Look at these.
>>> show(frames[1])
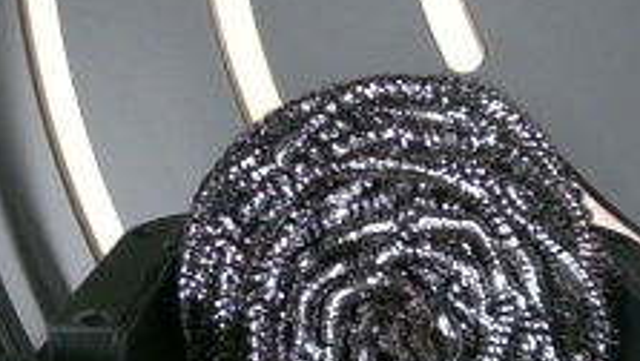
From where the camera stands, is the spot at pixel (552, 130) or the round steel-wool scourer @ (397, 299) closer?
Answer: the round steel-wool scourer @ (397, 299)
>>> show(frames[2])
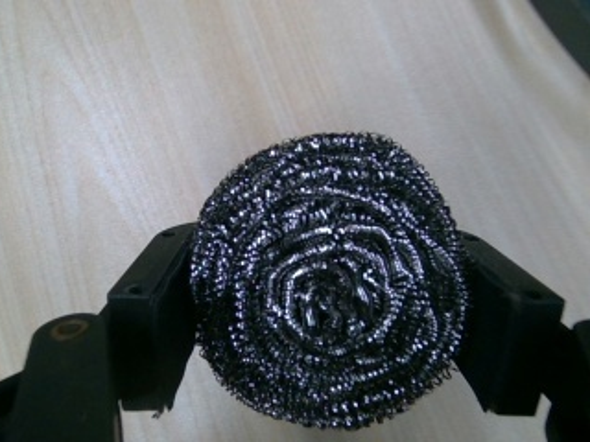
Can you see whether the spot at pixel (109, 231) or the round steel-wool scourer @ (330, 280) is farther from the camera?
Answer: the spot at pixel (109, 231)
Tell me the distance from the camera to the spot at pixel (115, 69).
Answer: 14.2cm
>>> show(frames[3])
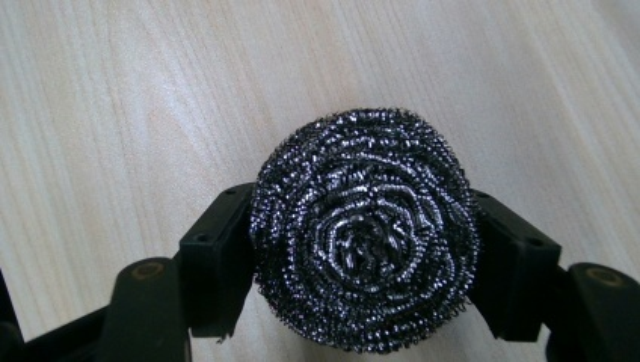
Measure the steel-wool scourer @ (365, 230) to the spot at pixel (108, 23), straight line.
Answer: 11.8cm
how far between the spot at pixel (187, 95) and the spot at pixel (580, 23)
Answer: 13.7cm
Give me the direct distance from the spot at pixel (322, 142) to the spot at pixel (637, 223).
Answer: 11.4cm
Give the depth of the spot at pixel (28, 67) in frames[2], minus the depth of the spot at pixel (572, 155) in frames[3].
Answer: 3.3cm
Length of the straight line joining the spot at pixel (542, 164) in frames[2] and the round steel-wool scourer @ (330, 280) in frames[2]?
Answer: 11.3cm
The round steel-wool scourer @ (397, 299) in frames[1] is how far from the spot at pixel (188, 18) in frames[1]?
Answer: 8.7cm
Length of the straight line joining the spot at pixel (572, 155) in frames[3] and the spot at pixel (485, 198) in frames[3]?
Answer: 4.6cm
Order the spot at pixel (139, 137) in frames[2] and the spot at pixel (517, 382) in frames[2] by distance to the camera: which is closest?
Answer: the spot at pixel (517, 382) in frames[2]
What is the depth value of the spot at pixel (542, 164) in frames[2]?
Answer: 13.9cm
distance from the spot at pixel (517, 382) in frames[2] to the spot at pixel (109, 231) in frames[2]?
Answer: 12.7cm
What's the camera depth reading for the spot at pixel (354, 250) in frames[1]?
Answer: 6.3cm
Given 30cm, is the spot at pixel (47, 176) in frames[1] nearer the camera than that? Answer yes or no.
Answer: yes
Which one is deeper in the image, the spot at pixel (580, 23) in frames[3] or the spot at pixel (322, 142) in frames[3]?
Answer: the spot at pixel (580, 23) in frames[3]
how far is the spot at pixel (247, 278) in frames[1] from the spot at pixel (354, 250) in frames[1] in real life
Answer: 1.2cm
